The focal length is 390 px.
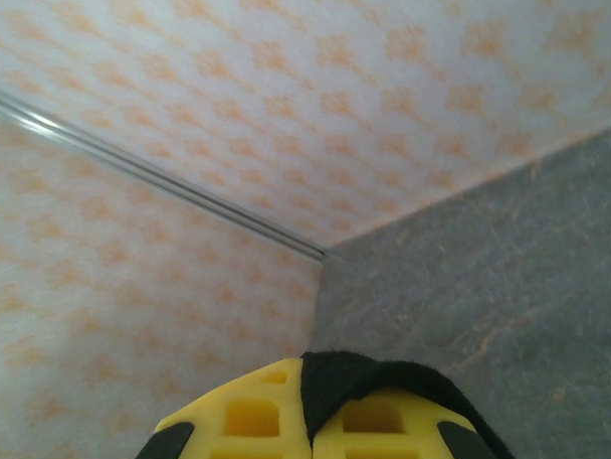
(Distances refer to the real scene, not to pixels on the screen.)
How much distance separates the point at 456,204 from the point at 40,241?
0.755 metres

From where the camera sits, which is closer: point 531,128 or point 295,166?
point 531,128

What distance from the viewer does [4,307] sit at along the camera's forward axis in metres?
0.657

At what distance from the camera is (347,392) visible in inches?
2.82

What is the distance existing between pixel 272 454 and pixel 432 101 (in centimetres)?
58.2

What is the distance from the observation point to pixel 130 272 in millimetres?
787

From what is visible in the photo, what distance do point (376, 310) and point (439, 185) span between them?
0.266 metres

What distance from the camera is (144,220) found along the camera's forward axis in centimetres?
83.5

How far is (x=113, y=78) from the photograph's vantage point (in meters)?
0.645

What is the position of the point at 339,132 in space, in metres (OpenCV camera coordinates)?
(0.057, -0.163, 0.658)

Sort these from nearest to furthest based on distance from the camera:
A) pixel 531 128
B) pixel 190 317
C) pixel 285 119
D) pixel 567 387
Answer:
1. pixel 567 387
2. pixel 531 128
3. pixel 285 119
4. pixel 190 317

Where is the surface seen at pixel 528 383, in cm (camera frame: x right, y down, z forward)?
(27.5, 19.0, 47.6)

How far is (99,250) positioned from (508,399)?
73.6 cm

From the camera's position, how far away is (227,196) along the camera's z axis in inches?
36.00

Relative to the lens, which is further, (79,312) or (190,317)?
(190,317)

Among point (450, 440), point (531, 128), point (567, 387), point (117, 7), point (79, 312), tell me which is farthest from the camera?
point (79, 312)

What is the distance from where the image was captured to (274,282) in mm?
971

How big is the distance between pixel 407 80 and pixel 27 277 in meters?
0.706

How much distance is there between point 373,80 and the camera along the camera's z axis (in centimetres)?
55.1

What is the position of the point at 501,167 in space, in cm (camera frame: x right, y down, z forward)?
(32.4, -10.2, 63.9)

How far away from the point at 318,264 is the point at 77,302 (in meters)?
0.561

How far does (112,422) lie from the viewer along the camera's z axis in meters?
0.694

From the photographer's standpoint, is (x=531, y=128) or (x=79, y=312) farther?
(x=79, y=312)
